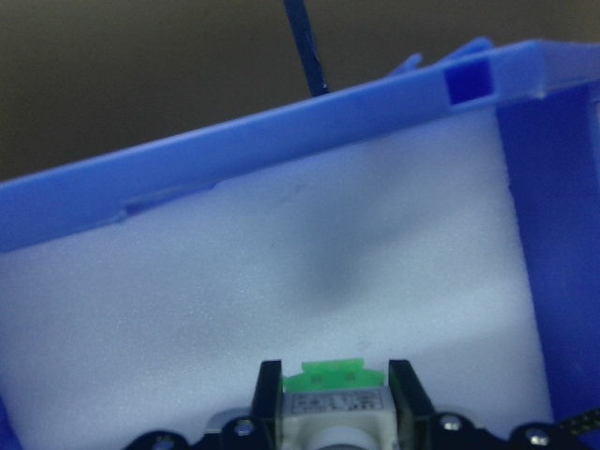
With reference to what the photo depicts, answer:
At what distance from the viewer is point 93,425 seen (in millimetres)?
242

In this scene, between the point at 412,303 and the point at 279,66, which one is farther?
the point at 412,303

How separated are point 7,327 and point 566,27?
328 millimetres

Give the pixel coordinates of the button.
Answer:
(333, 412)

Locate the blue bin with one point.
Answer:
(282, 131)

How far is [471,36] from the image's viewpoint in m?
0.219

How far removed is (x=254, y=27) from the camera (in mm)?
210

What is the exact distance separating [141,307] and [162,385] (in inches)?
1.83

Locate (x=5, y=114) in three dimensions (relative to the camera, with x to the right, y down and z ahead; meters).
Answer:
(-0.148, -0.054, 0.214)

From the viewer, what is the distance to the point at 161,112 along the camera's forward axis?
21.7 cm

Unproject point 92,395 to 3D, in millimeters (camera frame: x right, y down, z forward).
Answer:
(-117, 94, 239)

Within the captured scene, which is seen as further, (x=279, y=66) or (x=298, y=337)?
(x=298, y=337)

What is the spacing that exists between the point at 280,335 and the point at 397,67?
0.153 metres

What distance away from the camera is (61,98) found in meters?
0.214

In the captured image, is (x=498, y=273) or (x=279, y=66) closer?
(x=279, y=66)

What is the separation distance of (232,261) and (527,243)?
159mm

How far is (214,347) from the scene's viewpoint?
0.237 m

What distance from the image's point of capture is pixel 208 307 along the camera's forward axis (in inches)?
9.20

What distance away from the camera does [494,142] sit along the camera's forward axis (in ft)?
0.744
